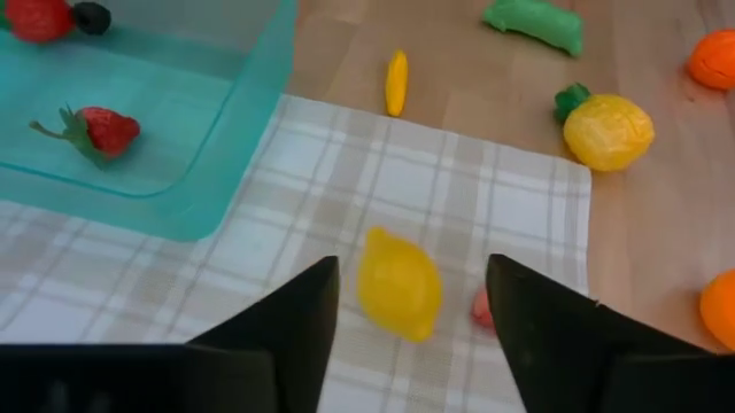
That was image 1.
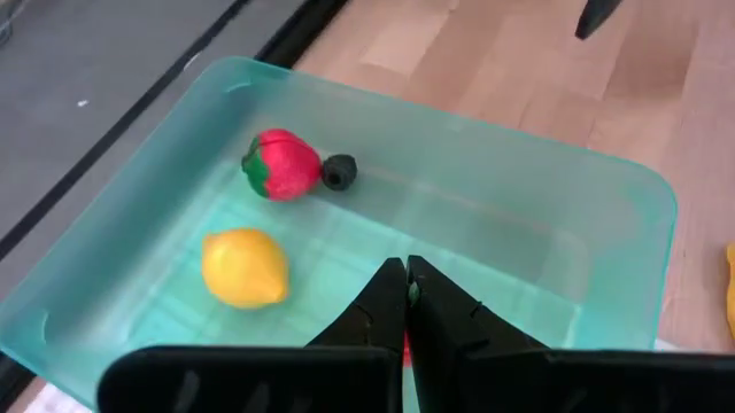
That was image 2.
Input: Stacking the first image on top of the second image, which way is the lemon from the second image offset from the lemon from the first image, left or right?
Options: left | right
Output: left
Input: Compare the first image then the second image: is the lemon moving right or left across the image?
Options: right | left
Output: left
